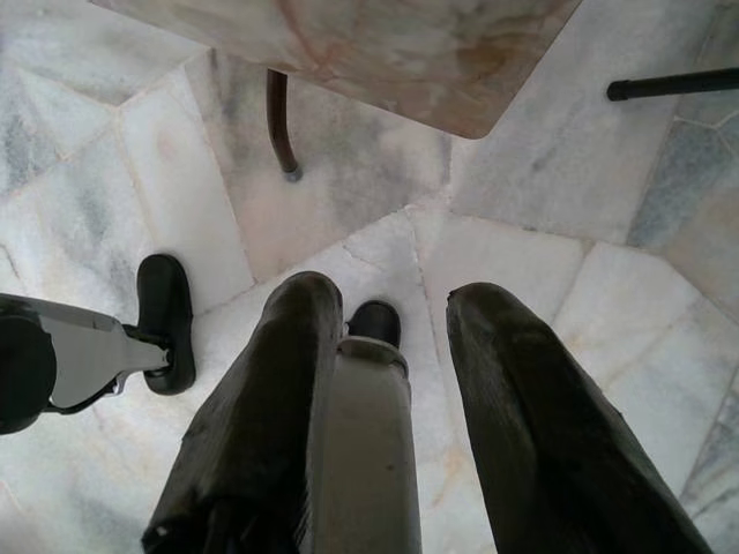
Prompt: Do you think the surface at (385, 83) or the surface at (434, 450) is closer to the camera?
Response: The surface at (385, 83)

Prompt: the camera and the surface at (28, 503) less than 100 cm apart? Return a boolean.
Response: True

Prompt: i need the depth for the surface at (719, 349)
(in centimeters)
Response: Approx. 62.9 cm

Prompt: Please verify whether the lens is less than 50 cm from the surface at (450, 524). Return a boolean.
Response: False

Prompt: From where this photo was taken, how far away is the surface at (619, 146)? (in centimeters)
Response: Approx. 61.1 cm

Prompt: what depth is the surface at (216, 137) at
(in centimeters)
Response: Approx. 63.8 cm

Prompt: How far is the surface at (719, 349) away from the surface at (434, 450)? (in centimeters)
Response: Approx. 41.9 cm

